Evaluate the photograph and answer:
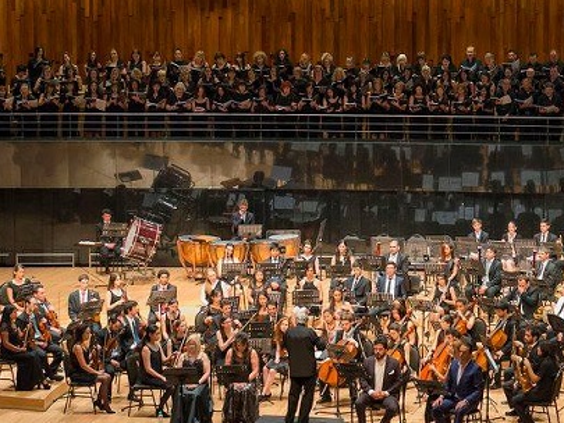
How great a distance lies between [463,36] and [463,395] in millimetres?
10207

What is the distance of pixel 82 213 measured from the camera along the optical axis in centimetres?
2129

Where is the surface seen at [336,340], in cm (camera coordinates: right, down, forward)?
(50, 118, 1406)

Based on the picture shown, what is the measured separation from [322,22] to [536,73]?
433 cm

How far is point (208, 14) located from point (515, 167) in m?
5.59

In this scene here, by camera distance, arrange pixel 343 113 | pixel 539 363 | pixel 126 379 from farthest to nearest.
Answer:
pixel 343 113 > pixel 126 379 > pixel 539 363

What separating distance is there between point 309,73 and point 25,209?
451 cm

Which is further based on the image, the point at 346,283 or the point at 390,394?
the point at 346,283

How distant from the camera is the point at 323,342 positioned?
13.9 m

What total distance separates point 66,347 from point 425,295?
16.2 ft

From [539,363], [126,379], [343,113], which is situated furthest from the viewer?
[343,113]

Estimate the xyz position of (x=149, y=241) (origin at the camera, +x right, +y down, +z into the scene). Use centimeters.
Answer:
(-165, 37, 1938)

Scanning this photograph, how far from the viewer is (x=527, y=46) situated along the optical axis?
22207mm

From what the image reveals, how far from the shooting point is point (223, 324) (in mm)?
14014

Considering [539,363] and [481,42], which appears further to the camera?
[481,42]

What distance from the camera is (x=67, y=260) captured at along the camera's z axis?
21.3 meters

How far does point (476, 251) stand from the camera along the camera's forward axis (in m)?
17.0

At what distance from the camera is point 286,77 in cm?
2006

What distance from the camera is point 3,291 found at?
1590 centimetres

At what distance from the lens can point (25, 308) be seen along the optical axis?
49.8 feet

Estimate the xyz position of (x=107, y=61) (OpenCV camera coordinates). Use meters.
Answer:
(-2.42, -2.09, 21.58)

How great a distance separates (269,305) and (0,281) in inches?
253

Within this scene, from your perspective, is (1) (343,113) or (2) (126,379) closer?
(2) (126,379)
